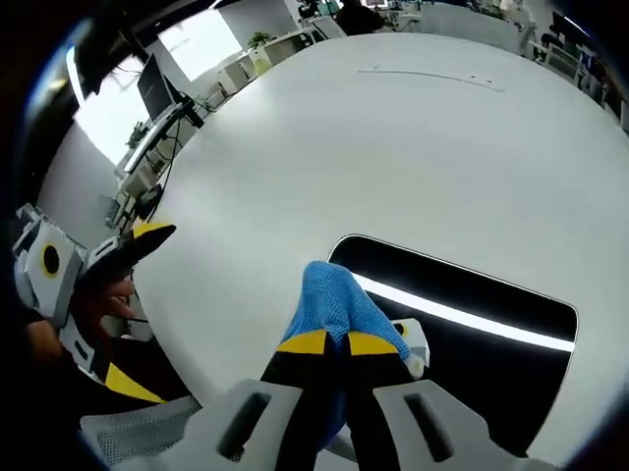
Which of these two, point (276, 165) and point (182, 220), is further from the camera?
point (182, 220)

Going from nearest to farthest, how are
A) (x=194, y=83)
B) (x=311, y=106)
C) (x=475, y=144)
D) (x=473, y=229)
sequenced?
(x=473, y=229) → (x=475, y=144) → (x=311, y=106) → (x=194, y=83)

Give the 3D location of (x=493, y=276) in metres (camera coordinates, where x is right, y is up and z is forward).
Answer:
(0.127, -0.028, 0.117)

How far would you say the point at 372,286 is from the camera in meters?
0.144

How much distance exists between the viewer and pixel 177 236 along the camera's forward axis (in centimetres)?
25.9

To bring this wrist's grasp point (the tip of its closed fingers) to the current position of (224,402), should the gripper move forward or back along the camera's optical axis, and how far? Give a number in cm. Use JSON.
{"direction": "back", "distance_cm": 8.2}

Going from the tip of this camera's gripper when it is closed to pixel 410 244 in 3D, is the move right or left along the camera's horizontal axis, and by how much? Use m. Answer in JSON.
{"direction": "right", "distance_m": 0.054}

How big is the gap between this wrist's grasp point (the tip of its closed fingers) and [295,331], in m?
0.032

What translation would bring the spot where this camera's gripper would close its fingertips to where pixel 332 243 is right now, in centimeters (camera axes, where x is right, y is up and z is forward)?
(-0.5, 5.2, 4.4)

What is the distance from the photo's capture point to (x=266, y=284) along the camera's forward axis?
0.573ft

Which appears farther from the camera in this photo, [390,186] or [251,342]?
[390,186]

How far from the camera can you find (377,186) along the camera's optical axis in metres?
0.182

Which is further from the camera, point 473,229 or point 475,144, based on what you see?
point 475,144

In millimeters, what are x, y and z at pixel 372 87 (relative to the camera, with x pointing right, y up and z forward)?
(79, 251, 269)

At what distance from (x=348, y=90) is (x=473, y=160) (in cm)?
23.7

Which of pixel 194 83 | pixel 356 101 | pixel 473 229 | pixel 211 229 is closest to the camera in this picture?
pixel 473 229

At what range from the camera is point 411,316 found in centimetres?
12.5

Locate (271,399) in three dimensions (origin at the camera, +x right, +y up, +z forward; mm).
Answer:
(-17, -51, 49)

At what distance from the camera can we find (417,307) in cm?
12.7

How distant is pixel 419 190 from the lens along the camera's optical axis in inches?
6.58

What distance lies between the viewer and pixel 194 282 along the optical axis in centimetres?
20.6

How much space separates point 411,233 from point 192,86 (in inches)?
188.17

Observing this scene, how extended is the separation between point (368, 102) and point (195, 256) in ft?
1.042

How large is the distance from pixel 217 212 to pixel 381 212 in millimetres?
201

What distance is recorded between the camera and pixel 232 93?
3238 mm

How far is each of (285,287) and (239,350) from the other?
0.245 feet

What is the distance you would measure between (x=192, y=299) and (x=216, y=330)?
0.057m
